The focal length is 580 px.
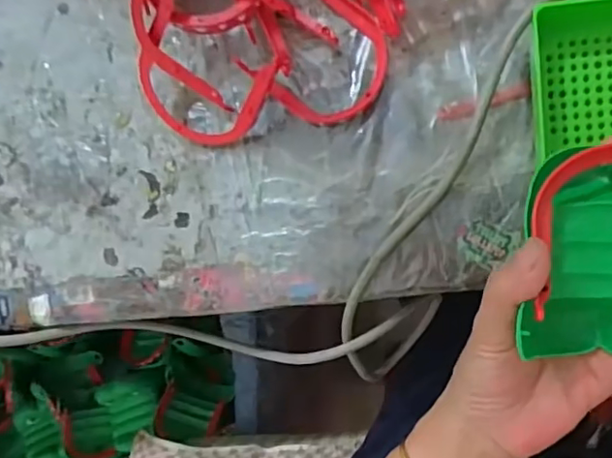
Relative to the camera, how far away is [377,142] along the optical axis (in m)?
0.372

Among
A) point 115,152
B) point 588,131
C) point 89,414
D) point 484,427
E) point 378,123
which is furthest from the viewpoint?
point 89,414

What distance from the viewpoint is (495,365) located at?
263 millimetres

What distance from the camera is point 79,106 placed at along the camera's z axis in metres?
0.421

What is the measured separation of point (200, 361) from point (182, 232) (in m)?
0.471

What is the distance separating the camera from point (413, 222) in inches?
14.20

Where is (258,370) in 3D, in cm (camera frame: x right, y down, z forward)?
(-5.1, 16.1, 66.7)

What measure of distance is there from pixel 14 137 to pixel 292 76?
18.7cm

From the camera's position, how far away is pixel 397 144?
1.211ft

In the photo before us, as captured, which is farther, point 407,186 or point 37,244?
point 37,244

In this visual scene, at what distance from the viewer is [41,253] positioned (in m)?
0.422

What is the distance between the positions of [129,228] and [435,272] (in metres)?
0.202

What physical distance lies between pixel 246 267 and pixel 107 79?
5.88 inches

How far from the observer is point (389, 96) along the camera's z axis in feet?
1.225

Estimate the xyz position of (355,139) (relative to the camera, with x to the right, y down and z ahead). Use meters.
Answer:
(0.034, -0.055, 0.375)

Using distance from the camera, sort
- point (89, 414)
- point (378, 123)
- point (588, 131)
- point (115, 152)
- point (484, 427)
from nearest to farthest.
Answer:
point (484, 427) < point (588, 131) < point (378, 123) < point (115, 152) < point (89, 414)

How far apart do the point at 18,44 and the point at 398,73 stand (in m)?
0.246

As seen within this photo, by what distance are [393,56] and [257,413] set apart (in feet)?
1.470

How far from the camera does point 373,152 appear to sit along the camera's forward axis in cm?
37.2

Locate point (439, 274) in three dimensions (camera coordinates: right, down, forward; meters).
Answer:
(0.086, 0.029, 0.363)

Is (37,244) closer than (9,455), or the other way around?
(37,244)

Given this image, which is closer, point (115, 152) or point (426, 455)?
point (426, 455)

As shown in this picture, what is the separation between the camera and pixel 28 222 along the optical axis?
424mm
